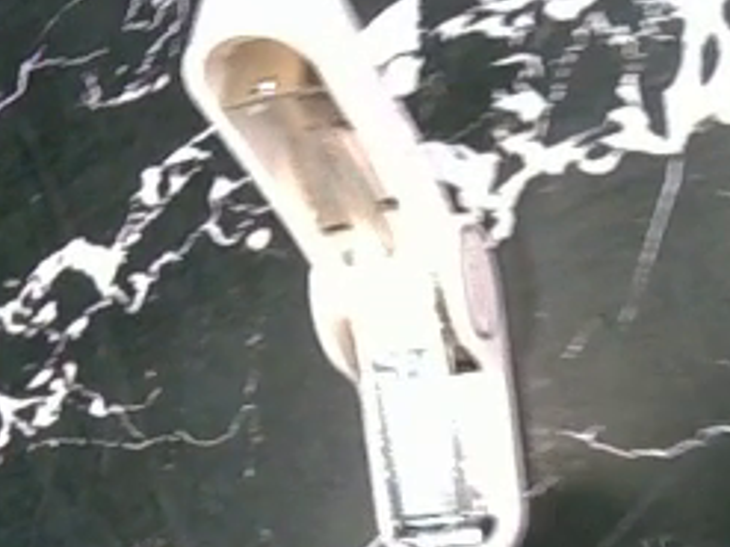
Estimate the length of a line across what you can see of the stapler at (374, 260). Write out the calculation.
Actual size ≈ 3.1 cm
Opposite edges: (308, 289), (471, 219)
Size in pixels = sqrt((471 - 308)^2 + (289 - 219)^2) = 177 px
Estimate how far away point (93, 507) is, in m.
0.251
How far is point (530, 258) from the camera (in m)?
0.220
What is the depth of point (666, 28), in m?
0.211
